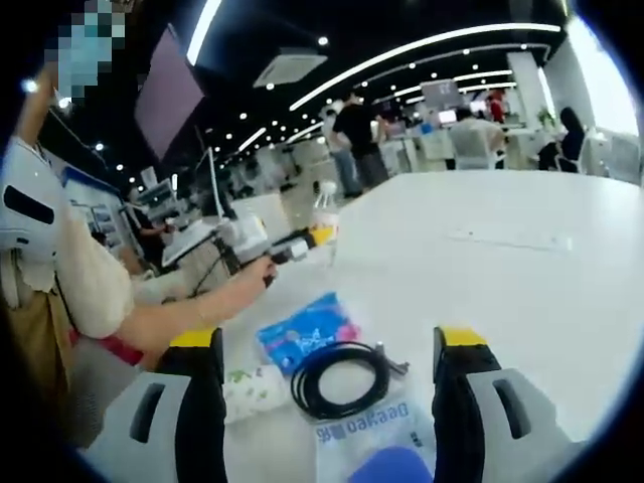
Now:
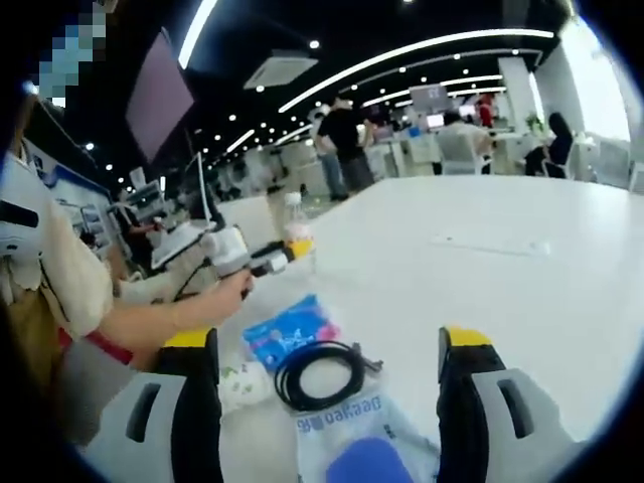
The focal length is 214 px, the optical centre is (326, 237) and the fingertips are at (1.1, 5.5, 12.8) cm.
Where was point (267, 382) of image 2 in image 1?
[283, 387]
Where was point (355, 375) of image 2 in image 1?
[379, 379]
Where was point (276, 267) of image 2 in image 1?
[296, 253]
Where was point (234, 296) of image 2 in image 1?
[257, 283]
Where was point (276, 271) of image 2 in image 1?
[296, 258]
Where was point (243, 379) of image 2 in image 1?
[257, 385]
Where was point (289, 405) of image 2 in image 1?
[307, 412]
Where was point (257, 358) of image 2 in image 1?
[272, 361]
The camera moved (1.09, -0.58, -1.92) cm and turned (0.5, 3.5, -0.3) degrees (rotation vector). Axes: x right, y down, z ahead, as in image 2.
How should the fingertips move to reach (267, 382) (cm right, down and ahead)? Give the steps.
In image 1: (283, 387)
Lens distortion: too large to triangulate
Depth ≈ 20.0 cm
Right of the camera ≈ -6.9 cm
Down from the camera ≈ 17.0 cm
Offset = (right, down, depth) − fingertips = (-6.9, 17.0, 20.0) − (1.1, 5.5, 12.8) = (-8.0, 11.5, 7.2) cm
Would closing now pinch that exact spot? no
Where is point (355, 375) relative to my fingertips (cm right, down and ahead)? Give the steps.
In image 1: (379, 379)
Lens distortion: too large to triangulate
Depth ≈ 20.2 cm
Right of the camera ≈ 3.3 cm
Down from the camera ≈ 15.6 cm
Offset = (right, down, depth) − fingertips = (3.3, 15.6, 20.2) − (1.1, 5.5, 12.8) = (2.2, 10.1, 7.4) cm
Would closing now pinch that exact spot? no
